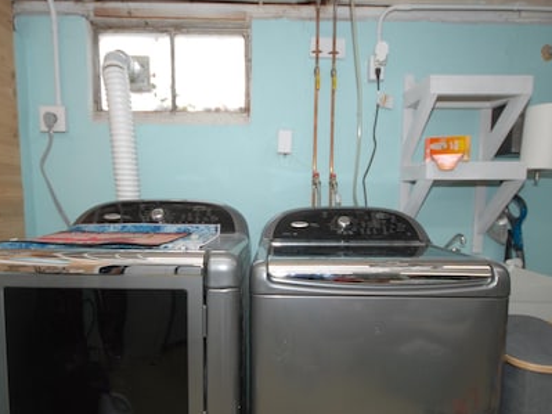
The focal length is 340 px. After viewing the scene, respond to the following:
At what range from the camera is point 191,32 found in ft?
5.63

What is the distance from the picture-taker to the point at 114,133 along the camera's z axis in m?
1.46

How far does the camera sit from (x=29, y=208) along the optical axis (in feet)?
5.24

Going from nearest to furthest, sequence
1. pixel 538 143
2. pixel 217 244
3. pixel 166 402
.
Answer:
pixel 166 402 → pixel 217 244 → pixel 538 143

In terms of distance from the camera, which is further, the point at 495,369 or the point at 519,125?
the point at 519,125

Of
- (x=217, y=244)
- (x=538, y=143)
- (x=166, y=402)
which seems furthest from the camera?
(x=538, y=143)

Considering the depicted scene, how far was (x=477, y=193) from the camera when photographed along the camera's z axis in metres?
1.78

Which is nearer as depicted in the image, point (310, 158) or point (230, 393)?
point (230, 393)

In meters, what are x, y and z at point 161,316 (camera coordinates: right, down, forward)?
(-0.29, 0.27, 0.80)

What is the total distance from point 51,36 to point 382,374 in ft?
6.47

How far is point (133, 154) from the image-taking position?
4.92 feet

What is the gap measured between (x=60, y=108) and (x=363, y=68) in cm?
146

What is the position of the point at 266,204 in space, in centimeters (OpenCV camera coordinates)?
(-6, -1, 169)

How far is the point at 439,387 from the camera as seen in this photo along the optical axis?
2.87 feet

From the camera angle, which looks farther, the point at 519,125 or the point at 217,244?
the point at 519,125

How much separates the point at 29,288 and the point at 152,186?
921 mm

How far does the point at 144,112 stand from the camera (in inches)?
65.0

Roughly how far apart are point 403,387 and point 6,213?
5.62 feet

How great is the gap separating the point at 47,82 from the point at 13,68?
14 centimetres

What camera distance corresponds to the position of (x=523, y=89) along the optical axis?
58.1 inches

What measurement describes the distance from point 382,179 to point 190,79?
1078mm

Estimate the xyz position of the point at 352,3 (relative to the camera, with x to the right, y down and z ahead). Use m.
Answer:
(0.32, -0.89, 1.60)

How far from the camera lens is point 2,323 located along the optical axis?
0.79m
